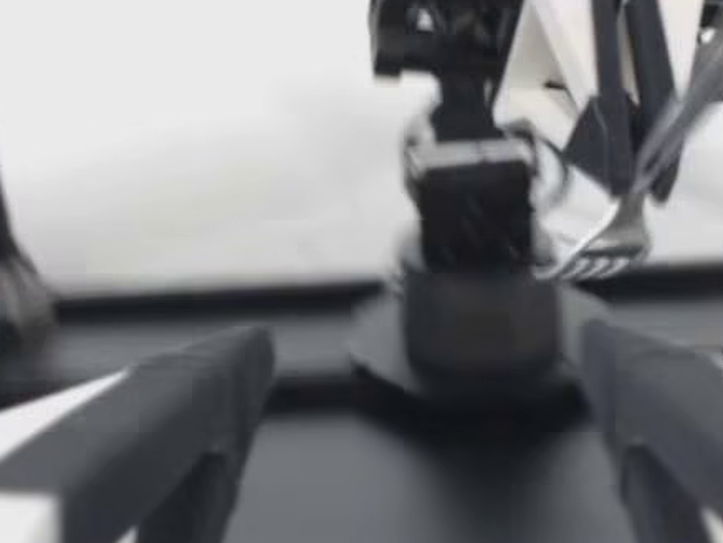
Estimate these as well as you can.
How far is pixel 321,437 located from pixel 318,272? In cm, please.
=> Roughly 39 cm.
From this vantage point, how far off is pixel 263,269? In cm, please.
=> Estimated at 109 cm.
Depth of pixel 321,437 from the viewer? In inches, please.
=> Roughly 29 in.
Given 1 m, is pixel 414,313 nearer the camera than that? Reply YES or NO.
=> YES
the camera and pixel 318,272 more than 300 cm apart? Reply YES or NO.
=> NO
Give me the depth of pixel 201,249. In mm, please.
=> Pixel 201,249 sits about 1068 mm away.
